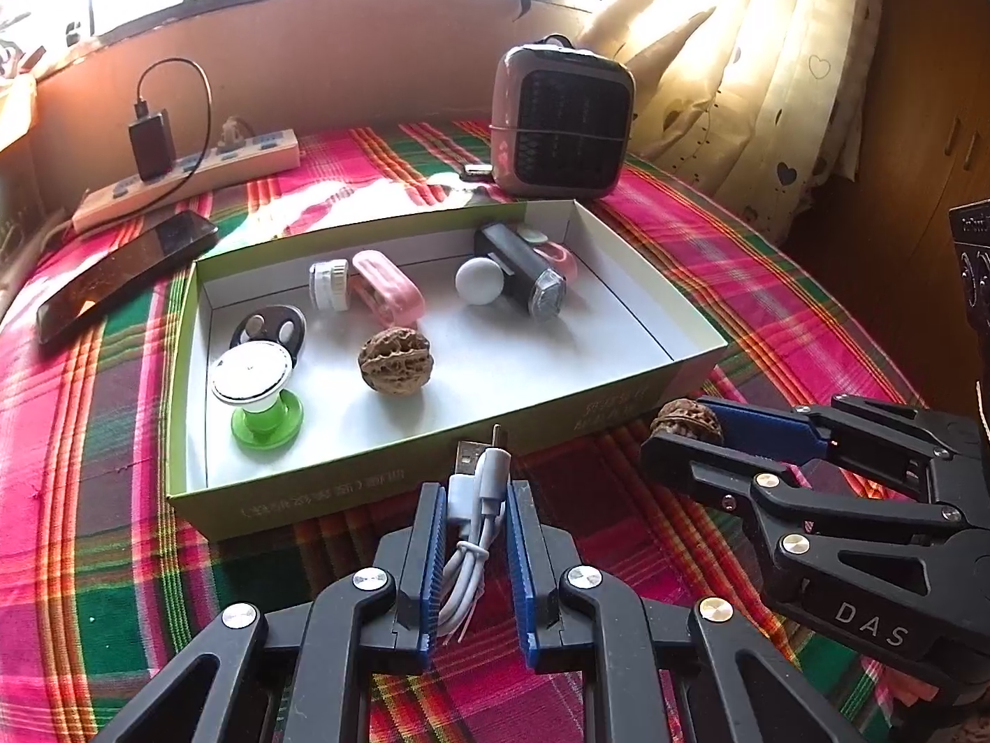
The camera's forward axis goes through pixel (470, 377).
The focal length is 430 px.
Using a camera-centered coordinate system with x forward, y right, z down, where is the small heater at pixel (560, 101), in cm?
(27.6, 6.8, -21.9)
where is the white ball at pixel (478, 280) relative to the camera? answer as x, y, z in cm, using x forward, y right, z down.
(22.4, 0.3, -5.5)
